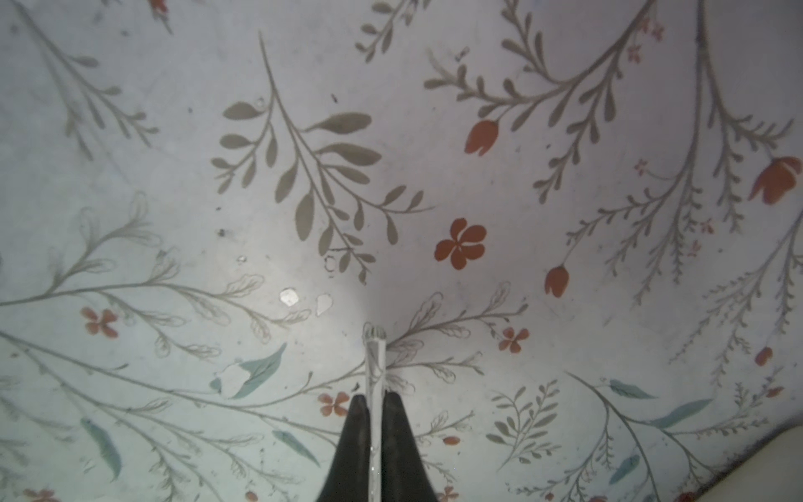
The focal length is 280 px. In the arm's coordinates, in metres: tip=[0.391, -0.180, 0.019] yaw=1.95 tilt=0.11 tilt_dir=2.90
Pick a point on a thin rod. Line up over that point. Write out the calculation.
Thin rod: pixel (374, 361)
Going straight down, the gripper lands at: (373, 369)
Offset right in the picture ≈ 0.001 m
Offset up in the picture ≈ 0.004 m
Picture right, in the arm's axes = (cos(yaw), sin(yaw)) = (cos(1.95), sin(1.95)) = (-0.370, 0.929)
Picture up, in the arm's axes = (-sin(yaw), cos(yaw)) = (-0.929, -0.370)
Move = offset right · picture right + offset up · picture up = 0.001 · (-0.370, 0.929) + 0.004 · (-0.929, -0.370) = (-0.004, -0.001) m
Target = tip + move = (0.391, -0.180) + (-0.004, -0.001) = (0.387, -0.181) m
Length of the move = √((-0.004)² + (-0.001)²) = 0.004 m
Lined up before moving (within 0.02 m)? 0.004 < 0.02, so yes
